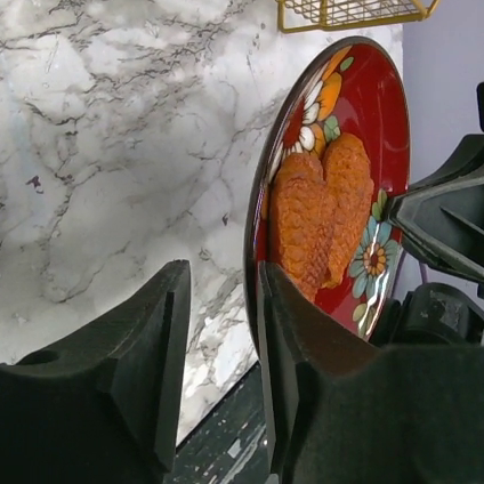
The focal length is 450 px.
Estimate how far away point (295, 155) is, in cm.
16.8
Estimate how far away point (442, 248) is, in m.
0.269
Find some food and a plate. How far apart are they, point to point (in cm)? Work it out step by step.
Food: pixel (320, 201), depth: about 17.4 cm
Plate: pixel (349, 90), depth: about 19.8 cm
Offset across the image: about 5.3 cm
Depth offset = 19.8 - 17.4 = 2.4 cm
Straight-line distance = sqrt(offset across the image^2 + depth offset^2) = sqrt(5.3^2 + 2.4^2) = 5.8 cm
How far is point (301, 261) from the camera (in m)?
0.169
